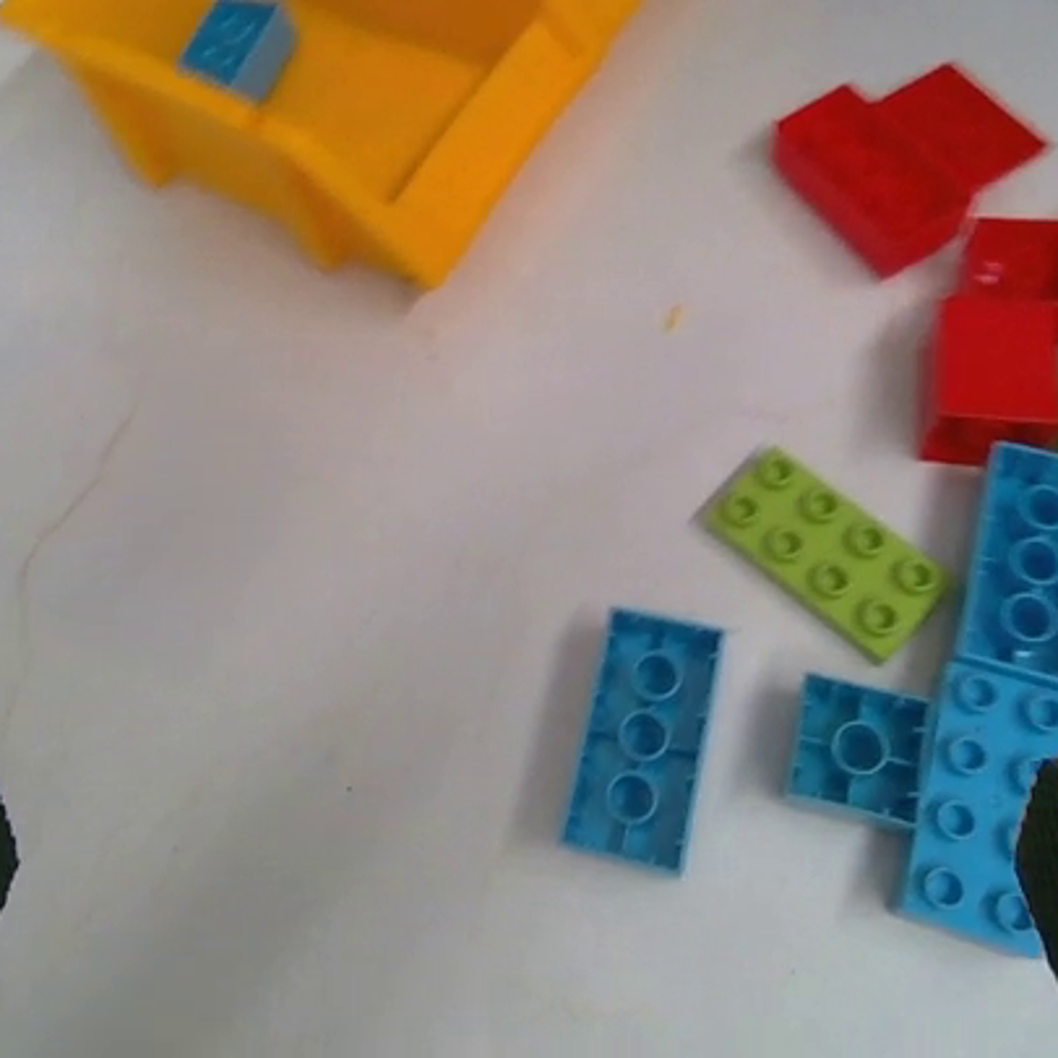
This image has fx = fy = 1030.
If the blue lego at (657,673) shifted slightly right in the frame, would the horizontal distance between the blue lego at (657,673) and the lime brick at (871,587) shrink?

yes

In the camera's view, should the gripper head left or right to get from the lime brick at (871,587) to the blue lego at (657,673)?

left

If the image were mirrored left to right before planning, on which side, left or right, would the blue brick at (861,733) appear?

left

